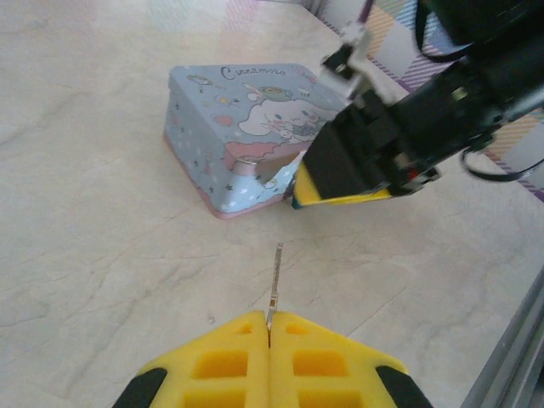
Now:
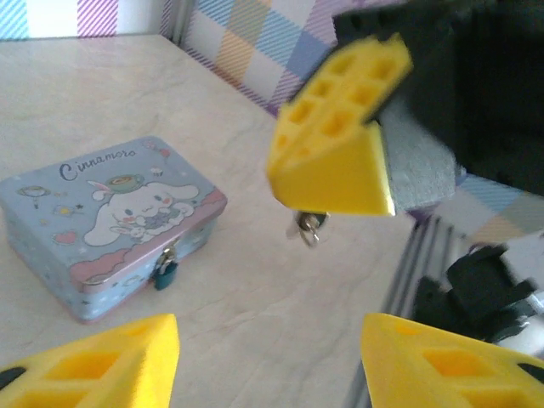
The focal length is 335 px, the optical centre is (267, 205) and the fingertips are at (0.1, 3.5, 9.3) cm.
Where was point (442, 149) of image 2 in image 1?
out of view
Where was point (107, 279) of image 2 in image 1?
[256, 163]
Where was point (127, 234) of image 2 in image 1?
[276, 132]
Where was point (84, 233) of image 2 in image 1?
[239, 121]
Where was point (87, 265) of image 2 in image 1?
[241, 146]
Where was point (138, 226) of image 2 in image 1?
[287, 130]
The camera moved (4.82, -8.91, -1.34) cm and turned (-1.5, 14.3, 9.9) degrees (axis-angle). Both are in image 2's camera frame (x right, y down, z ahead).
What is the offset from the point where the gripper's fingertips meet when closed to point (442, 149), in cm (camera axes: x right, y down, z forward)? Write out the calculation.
Match in image 1: out of view, so can't triangulate
Depth by eye ≈ 11.2 cm
Right of the camera = (x - centre x) * depth / focal length = (442 - 267) * 11.2 / 335 = 5.9 cm
Down from the camera = (y - centre y) * depth / focal length = (149 - 205) * 11.2 / 335 = -1.9 cm
Offset = (right, down, depth) - fingertips = (5.9, -1.9, 11.2) - (0.1, 3.5, 9.3) = (5.8, -5.4, 1.9) cm
Between the fingers? no
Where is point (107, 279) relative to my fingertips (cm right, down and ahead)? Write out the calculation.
Match in image 1: (256, 163)
Lens distortion: small
Corrected for the turn = (256, 163) rotated by (1.5, -14.3, -9.9) degrees = (162, 162)
Shift in y = 162 - 279 = -117 px
Pixels from centre = 162 - 205 = -43 px
Depth = (focal length * move down - pixels from centre * move ahead) / shift = (335 * (-8.91) - (-43) * (-1.34)) / (-117) = (-2984.85 - 57.62) / (-117) = -3042.47 / (-117) = 26.0 cm
Right of the camera = (x - centre x) * depth / focal length = (107 - 267) * 26.0 / 335 = -12.4 cm
Down from the camera = (y - centre y) * depth / focal length = (279 - 205) * 26.0 / 335 = 5.7 cm
Offset = (right, down, depth) - fingertips = (-12.4, 5.7, 26.0) - (0.1, 3.5, 9.3) = (-12.5, 2.2, 16.7) cm
Between the fingers? no
